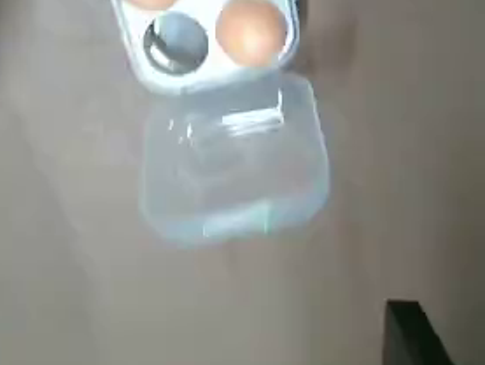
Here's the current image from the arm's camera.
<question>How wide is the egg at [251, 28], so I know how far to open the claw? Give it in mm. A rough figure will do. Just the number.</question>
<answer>41</answer>
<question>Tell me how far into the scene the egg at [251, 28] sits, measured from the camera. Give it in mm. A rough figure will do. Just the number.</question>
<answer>393</answer>
